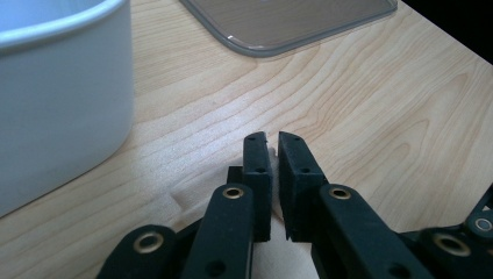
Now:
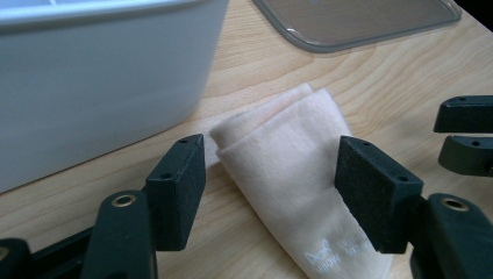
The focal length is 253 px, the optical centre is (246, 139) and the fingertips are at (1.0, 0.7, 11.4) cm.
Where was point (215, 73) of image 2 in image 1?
[150, 94]
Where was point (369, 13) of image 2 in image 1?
[310, 11]
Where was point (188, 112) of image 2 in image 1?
[118, 144]
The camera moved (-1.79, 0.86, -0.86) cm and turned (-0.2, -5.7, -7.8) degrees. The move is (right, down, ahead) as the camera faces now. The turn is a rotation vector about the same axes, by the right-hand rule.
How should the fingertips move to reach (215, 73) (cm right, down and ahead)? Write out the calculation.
Same point in image 1: (150, 94)
Lens distortion: small
With the camera's turn undone = (150, 94) rotated by (0.2, 5.7, 7.8) degrees = (184, 84)
Shift in x = 184 - 215 = -31 px
Pixels from centre = 184 - 246 = -62 px
Depth = (focal length * move right - pixels from centre * move ahead) / shift = (253 * (-1.79) - (-62) * (-0.86)) / (-31) = (-452.87 - 53.32) / (-31) = -506.19 / (-31) = 16.3 cm
Right of the camera = (x - centre x) * depth / focal length = (215 - 246) * 16.3 / 253 = -2.0 cm
Down from the camera = (y - centre y) * depth / focal length = (73 - 139) * 16.3 / 253 = -4.3 cm
From the fingertips = (right, down, depth) - fingertips = (-2.0, -4.3, 16.3) - (1.0, 0.7, 11.4) = (-3.0, -5.0, 4.9) cm
Between the fingers? no
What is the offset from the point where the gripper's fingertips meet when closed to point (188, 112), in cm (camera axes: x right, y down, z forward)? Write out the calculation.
Same point in image 1: (118, 144)
Lens distortion: small
With the camera's turn undone = (118, 144) rotated by (0.2, 5.7, 7.8) degrees = (149, 128)
Shift in x = 149 - 188 = -39 px
Pixels from centre = 149 - 246 = -97 px
Depth = (focal length * move right - pixels from centre * move ahead) / shift = (253 * (-1.79) - (-97) * (-0.86)) / (-39) = (-452.87 - 83.42) / (-39) = -536.29 / (-39) = 13.8 cm
Right of the camera = (x - centre x) * depth / focal length = (188 - 246) * 13.8 / 253 = -3.2 cm
Down from the camera = (y - centre y) * depth / focal length = (112 - 139) * 13.8 / 253 = -1.5 cm
From the fingertips = (right, down, depth) - fingertips = (-3.2, -1.5, 13.8) - (1.0, 0.7, 11.4) = (-4.2, -2.2, 2.4) cm
Between the fingers? no
